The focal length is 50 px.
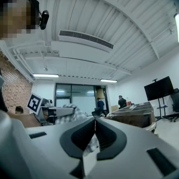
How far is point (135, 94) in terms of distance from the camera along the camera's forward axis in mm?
2622

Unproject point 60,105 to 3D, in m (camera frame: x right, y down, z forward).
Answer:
(-1.678, 0.916, 3.015)

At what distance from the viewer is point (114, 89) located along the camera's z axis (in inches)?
158.41

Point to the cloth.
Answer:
(92,144)

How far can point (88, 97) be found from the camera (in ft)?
11.908

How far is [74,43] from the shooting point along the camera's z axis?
1.100 m

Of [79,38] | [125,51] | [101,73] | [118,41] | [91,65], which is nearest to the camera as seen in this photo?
[79,38]

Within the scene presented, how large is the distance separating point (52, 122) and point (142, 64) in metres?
4.015

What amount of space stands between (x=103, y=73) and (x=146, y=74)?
2439 millimetres

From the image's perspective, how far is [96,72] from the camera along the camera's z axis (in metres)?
2.944

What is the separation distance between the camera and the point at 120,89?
3727 mm

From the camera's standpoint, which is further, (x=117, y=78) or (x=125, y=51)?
(x=117, y=78)

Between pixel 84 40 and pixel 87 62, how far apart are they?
94.1 cm

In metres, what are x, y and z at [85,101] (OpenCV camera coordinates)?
(-0.274, 0.737, 3.507)

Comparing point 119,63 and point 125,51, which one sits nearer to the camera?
point 125,51

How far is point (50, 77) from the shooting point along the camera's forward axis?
2840 millimetres

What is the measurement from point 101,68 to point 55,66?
222.3 cm

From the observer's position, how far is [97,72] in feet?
9.673
